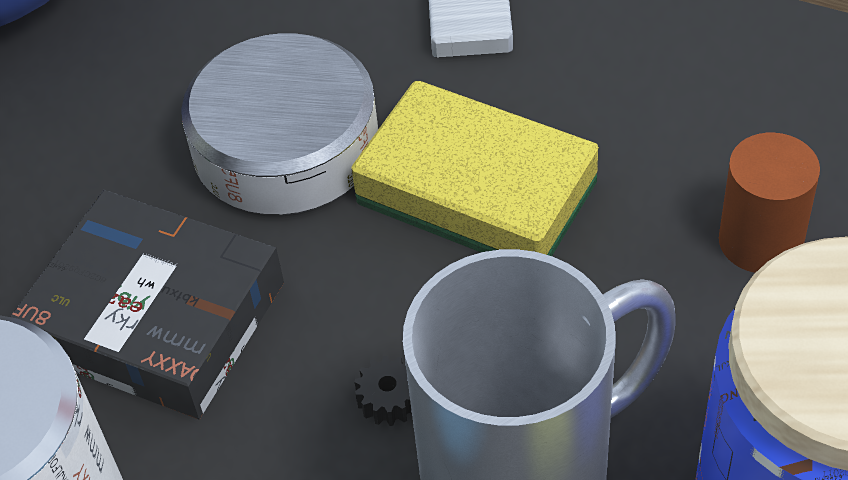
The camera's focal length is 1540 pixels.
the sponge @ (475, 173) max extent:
9.4 cm.
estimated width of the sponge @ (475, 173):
6.3 cm.
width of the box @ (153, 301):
8.8 cm.
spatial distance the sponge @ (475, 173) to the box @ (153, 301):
14.5 cm.
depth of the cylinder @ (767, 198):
60.3 cm.
